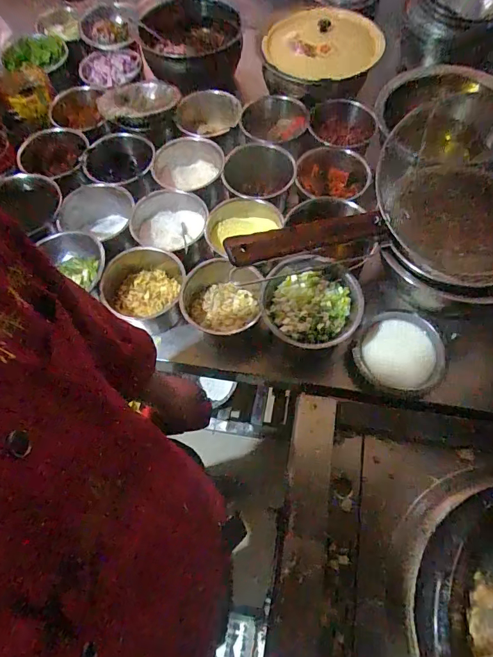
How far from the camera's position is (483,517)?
665 mm

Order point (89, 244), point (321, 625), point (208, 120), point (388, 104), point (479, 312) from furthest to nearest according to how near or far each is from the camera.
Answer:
point (208, 120)
point (388, 104)
point (89, 244)
point (479, 312)
point (321, 625)

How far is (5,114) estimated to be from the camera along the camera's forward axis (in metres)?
1.00

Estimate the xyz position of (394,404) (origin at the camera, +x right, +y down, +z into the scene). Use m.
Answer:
(0.261, 0.134, 0.751)

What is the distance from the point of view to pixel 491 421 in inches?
28.23

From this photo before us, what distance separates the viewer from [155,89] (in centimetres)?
101.7

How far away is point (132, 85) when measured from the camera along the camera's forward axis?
103.1 centimetres

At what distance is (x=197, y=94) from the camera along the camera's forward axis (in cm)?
96.3

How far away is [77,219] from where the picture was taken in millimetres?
946

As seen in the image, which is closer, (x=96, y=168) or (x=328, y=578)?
(x=328, y=578)

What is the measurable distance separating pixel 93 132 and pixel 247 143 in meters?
0.35

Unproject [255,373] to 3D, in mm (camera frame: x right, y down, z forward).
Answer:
(17, 84, 789)

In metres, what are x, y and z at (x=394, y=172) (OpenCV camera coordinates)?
(0.290, -0.306, 0.837)

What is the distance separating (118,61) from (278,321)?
0.86 m

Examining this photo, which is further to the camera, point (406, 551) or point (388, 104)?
point (388, 104)

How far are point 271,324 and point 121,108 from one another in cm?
62.6

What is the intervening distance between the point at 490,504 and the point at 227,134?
0.89 metres

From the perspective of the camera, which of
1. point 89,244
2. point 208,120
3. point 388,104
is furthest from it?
point 208,120

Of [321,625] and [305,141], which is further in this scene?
[305,141]

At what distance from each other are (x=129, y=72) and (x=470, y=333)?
40.08 inches

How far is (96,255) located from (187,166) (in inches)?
12.66

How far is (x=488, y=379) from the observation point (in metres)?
0.73

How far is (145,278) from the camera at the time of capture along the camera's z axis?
82.2 cm
